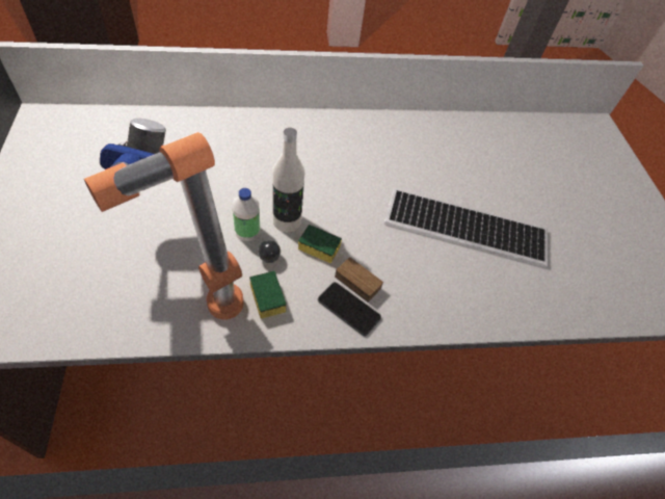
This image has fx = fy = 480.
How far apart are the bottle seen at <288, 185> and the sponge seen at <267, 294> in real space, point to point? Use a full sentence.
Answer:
The actual distance between the bottle seen at <288, 185> and the sponge seen at <267, 294> is close to 0.8 feet.
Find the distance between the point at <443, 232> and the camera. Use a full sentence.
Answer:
The z-distance from the camera to the point at <443, 232> is 4.2 feet.
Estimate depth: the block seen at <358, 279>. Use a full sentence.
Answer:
The distance from the camera to the block seen at <358, 279> is 3.8 feet.
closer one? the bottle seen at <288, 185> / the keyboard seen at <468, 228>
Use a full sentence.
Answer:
When the bottle seen at <288, 185> and the keyboard seen at <468, 228> are compared by distance to the camera, the closer is the bottle.
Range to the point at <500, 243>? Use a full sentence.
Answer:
The distance between the camera and the point at <500, 243> comes out to 4.2 feet.
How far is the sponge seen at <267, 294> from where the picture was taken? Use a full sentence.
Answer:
The sponge seen at <267, 294> sits 3.6 feet from the camera.
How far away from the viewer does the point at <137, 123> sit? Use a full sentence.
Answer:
The depth of the point at <137, 123> is 3.3 feet.
